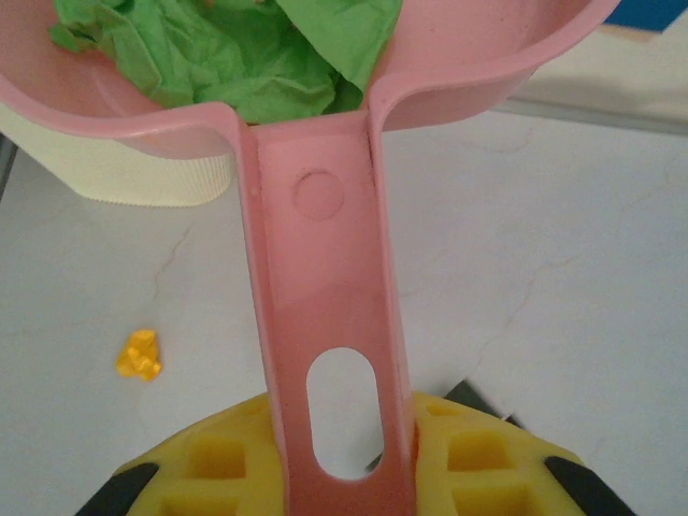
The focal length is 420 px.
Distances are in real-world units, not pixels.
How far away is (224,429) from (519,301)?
19.81 inches

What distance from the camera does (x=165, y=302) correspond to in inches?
17.89

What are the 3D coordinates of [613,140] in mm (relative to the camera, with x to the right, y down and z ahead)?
(400, -174, 623)

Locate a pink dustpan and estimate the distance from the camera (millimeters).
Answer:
(324, 270), 79 millimeters

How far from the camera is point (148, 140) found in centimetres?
7.6

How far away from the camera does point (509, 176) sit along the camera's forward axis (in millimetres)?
574

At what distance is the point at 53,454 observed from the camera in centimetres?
39.5

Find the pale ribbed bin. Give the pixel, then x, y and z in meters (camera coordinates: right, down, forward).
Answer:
[141, 177], at (-0.198, -0.077, 0.409)

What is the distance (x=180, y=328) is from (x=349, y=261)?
41.6 centimetres

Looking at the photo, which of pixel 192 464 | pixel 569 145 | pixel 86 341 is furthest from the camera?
pixel 569 145

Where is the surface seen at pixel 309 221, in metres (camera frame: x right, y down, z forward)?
(-0.007, -0.007, 0.079)

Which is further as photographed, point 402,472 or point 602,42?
point 602,42

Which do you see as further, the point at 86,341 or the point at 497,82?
the point at 86,341

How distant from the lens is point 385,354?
77 mm

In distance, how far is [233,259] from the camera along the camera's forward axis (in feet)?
1.577

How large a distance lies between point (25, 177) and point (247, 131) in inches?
20.89

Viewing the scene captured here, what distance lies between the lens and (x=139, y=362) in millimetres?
420

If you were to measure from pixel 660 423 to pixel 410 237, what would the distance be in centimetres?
36.9

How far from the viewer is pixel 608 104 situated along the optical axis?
0.642 meters
